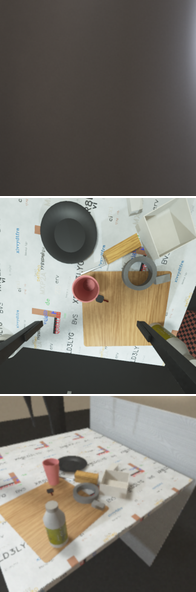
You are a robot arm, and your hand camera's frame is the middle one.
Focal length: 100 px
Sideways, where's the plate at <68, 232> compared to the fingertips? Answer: Probably 8.2 cm to the left.
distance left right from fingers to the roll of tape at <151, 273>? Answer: 17.3 cm to the right or so.
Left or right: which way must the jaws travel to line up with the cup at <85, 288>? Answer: I'd say left.
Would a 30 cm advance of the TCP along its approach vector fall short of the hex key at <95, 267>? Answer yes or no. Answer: no
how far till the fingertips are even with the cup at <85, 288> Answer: 22.8 cm ahead.
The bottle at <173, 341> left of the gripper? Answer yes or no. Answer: no
